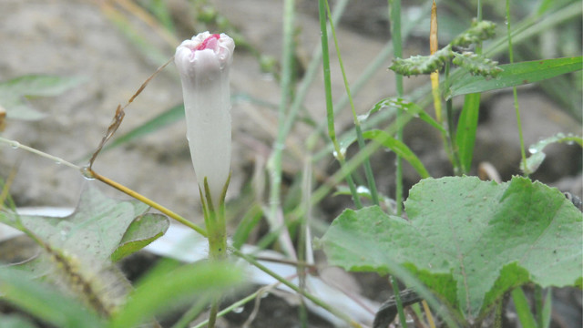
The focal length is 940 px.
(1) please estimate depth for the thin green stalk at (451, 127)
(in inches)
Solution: Approximately 10.6 in.
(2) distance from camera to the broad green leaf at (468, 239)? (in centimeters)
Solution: 22.9 cm, roughly.
